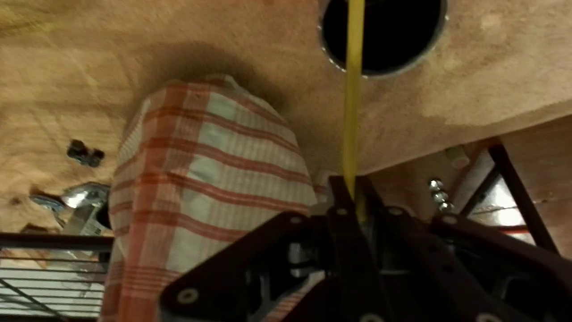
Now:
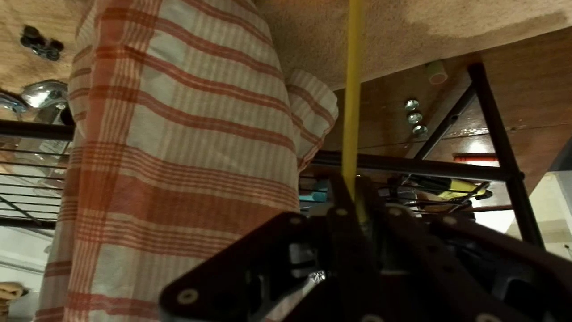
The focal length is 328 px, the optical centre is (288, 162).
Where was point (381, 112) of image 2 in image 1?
[405, 193]
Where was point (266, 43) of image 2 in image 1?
[293, 151]
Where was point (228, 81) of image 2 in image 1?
[260, 192]
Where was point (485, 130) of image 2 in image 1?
[513, 203]
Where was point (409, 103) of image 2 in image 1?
[433, 183]
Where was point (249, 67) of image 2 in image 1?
[279, 177]
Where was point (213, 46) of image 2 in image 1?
[246, 161]
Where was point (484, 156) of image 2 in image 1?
[516, 228]
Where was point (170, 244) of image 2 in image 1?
out of view
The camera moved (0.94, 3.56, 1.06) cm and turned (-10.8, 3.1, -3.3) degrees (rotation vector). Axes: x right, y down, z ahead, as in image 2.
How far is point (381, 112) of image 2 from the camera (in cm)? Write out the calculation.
In image 1: (405, 193)
Lens distortion: small
Corrected for the turn = (405, 193) rotated by (10.8, -3.1, 3.3) degrees = (385, 137)
Disparity in y = 137 - 112 = 25 px
Pixels from centre = 137 - 162 = -25 px
Depth = (focal length * move down - pixels from centre * move ahead) / disparity = (328 * 3.56 - (-25) * 1.06) / 25 = (1167.68 - (-26.5)) / 25 = 1194.18 / 25 = 47.8 cm
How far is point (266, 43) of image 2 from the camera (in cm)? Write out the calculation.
In image 1: (293, 151)
Lens distortion: small
Corrected for the turn = (293, 151) rotated by (10.8, -3.1, 3.3) degrees = (278, 88)
Disparity in y = 88 - 43 = 45 px
Pixels from centre = 88 - 162 = -74 px
Depth = (focal length * move down - pixels from centre * move ahead) / disparity = (328 * 3.56 - (-74) * 1.06) / 45 = (1167.68 - (-78.44)) / 45 = 1246.12 / 45 = 27.7 cm
